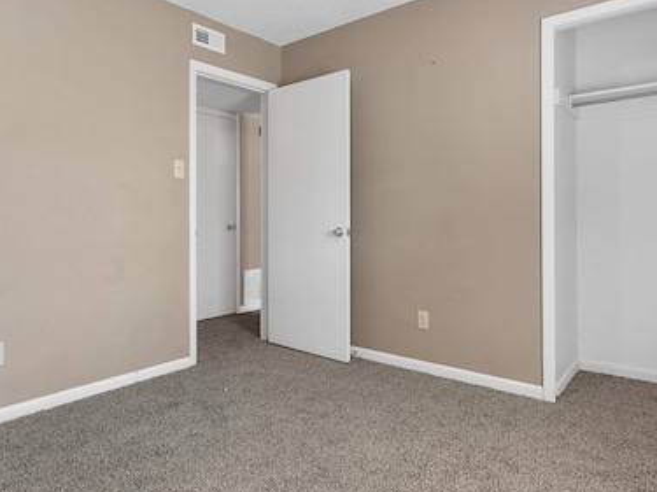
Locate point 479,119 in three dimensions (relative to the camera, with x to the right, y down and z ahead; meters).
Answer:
(0.85, -0.74, 2.93)

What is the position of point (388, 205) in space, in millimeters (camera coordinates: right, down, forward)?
(376, -271, 3289)

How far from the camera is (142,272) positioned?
2754mm

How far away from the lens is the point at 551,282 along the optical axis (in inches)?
108

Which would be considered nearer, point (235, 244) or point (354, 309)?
point (354, 309)

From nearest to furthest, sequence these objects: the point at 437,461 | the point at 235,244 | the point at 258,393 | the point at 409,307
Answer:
the point at 437,461
the point at 258,393
the point at 409,307
the point at 235,244

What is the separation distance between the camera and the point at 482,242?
2936 millimetres

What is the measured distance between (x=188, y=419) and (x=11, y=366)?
35.9 inches

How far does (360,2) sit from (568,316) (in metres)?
2.32

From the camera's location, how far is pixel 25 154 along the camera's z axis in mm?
2182

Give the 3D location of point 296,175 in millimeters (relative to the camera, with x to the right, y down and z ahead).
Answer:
(-252, -515, 3499)

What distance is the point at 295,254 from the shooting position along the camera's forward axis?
354 centimetres

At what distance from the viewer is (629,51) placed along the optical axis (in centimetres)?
311

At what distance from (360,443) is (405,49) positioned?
7.89 feet

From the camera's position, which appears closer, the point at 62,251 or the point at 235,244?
the point at 62,251

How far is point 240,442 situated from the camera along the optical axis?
6.76ft

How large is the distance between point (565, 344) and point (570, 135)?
1238 millimetres

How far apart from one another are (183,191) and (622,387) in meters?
2.85

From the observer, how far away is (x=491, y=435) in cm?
228

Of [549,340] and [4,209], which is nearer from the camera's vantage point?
[4,209]

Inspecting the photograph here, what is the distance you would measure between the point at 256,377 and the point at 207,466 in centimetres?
109

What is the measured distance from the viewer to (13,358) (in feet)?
7.10

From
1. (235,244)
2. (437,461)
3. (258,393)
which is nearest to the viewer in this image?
(437,461)
